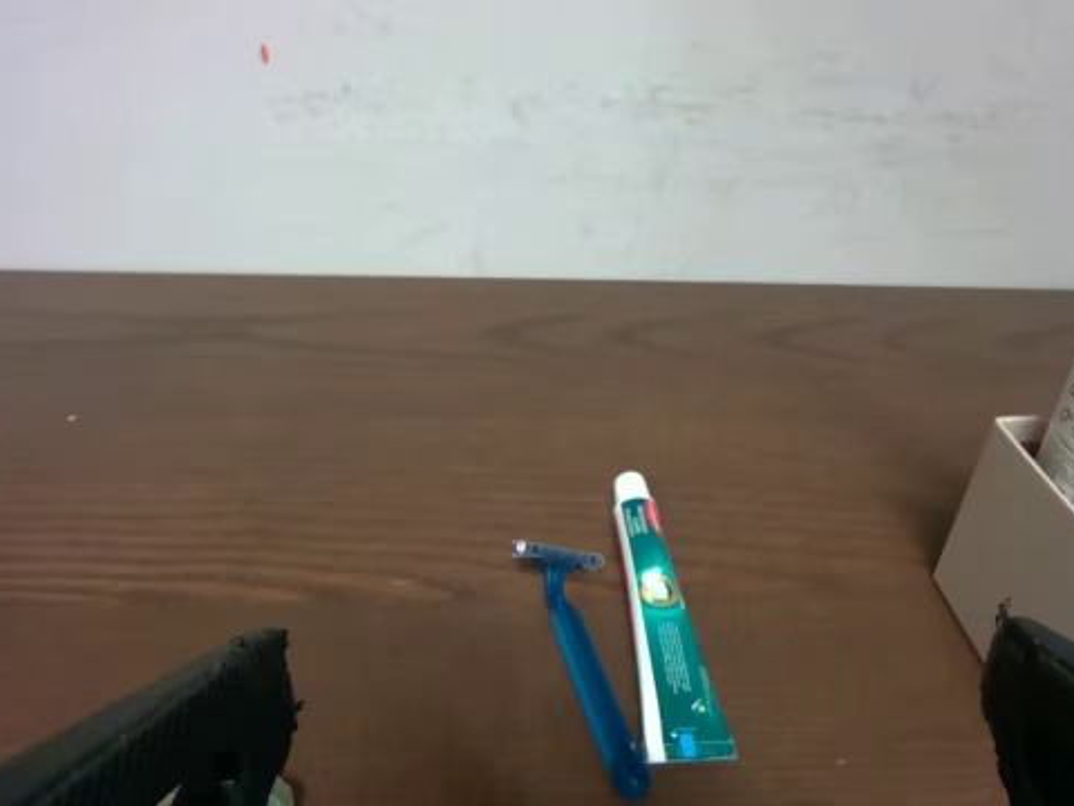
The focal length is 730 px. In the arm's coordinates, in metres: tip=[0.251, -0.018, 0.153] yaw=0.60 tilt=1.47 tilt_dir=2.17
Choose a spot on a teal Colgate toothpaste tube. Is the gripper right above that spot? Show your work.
Teal Colgate toothpaste tube: at (681, 717)
Going straight down, the gripper lands: below the picture
Offset right in the picture ≈ 0.033 m
Offset up in the picture ≈ 0.101 m
Picture right, in the arm's axes = (cos(yaw), sin(yaw)) = (cos(0.60), sin(0.60)) = (0.825, 0.565)
Picture up, in the arm's axes = (-sin(yaw), cos(yaw)) = (-0.565, 0.825)
Move = offset right * picture right + offset up * picture up = 0.033 * (0.825, 0.565) + 0.101 * (-0.565, 0.825) = (-0.030, 0.102) m
New position = tip + move = (0.251, -0.018) + (-0.030, 0.102) = (0.221, 0.084) m
Distance to move = sqrt((-0.030)^2 + 0.102^2) = 0.106 m
Lined up (within 0.02 m)? 0.106 >= 0.02, so no
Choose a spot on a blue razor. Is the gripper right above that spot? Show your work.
Blue razor: at (562, 560)
Going straight down, the gripper lands: below the picture
Offset right in the picture ≈ -0.016 m
Offset up in the picture ≈ 0.184 m
Picture right, in the arm's axes = (cos(yaw), sin(yaw)) = (cos(0.60), sin(0.60)) = (0.825, 0.565)
Picture up, in the arm's axes = (-sin(yaw), cos(yaw)) = (-0.565, 0.825)
Move = offset right * picture right + offset up * picture up = -0.016 * (0.825, 0.565) + 0.184 * (-0.565, 0.825) = (-0.117, 0.143) m
New position = tip + move = (0.251, -0.018) + (-0.117, 0.143) = (0.134, 0.125) m
Distance to move = sqrt((-0.117)^2 + 0.143^2) = 0.185 m
Lined up (within 0.02 m)? 0.185 >= 0.02, so no
